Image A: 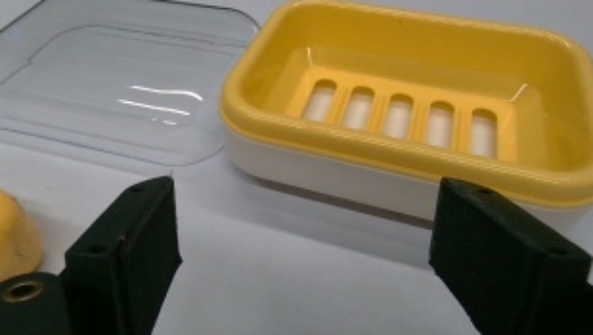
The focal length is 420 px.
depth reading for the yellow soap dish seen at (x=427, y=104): 19.0 centimeters.
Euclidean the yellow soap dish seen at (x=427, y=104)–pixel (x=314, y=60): 5.7 centimeters.
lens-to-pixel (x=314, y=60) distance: 20.5 centimeters.
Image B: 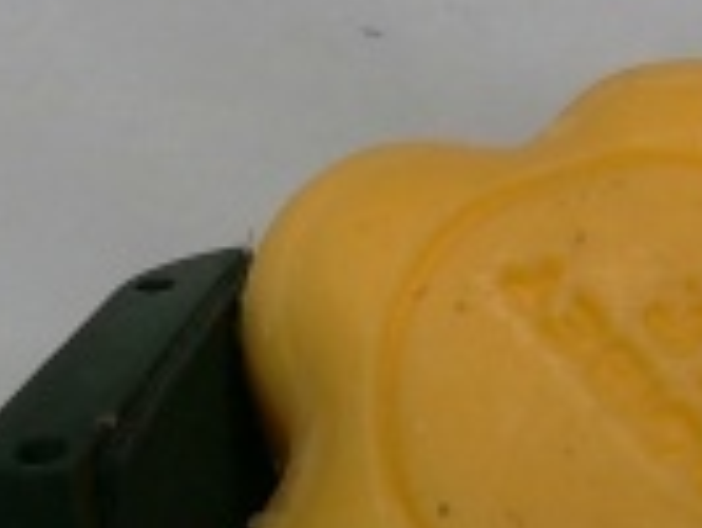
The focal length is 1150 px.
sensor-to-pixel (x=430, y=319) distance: 8.0 centimeters.
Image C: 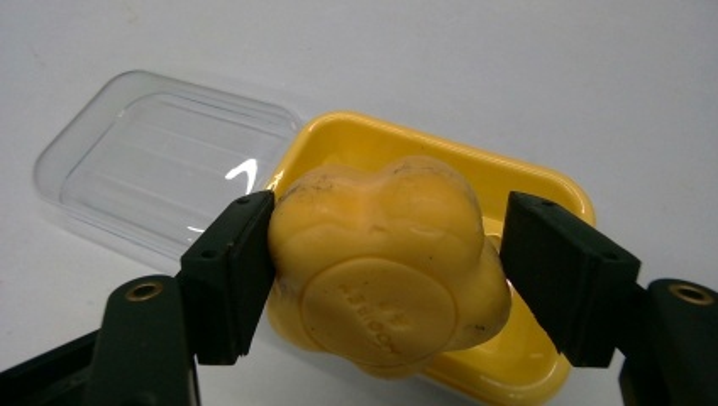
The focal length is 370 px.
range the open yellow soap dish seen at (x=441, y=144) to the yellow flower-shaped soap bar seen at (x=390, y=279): 10.0 centimeters.
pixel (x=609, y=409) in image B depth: 7.5 centimeters.
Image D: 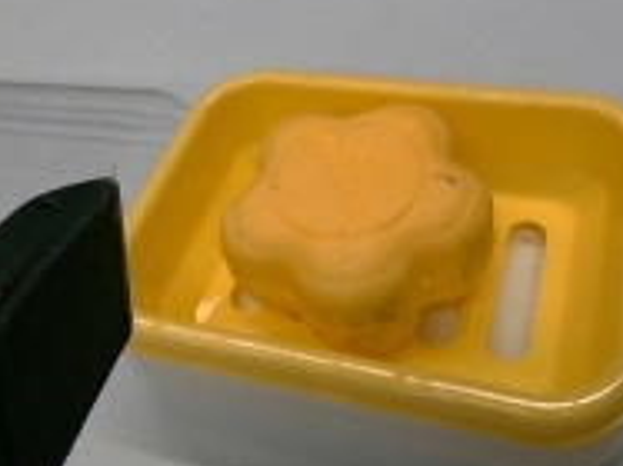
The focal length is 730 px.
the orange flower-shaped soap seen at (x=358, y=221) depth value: 16.0 centimeters.
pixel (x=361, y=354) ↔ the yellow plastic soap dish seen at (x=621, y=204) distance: 7.1 centimeters.
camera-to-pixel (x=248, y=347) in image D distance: 15.9 centimeters.
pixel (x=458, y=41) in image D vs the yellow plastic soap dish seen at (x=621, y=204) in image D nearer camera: The yellow plastic soap dish seen at (x=621, y=204) in image D.
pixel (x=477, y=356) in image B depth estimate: 7.8 centimeters.
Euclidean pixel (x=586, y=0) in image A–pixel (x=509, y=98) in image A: 14.7 centimeters.
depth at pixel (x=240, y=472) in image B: 8.5 centimeters.
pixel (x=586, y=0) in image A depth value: 27.9 centimeters.
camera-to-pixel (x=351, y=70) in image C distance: 23.8 centimeters.
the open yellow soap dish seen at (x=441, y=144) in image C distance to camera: 16.1 centimeters.
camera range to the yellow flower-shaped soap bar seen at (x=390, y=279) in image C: 7.6 centimeters.
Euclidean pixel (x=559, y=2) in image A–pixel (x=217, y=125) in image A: 23.5 centimeters.
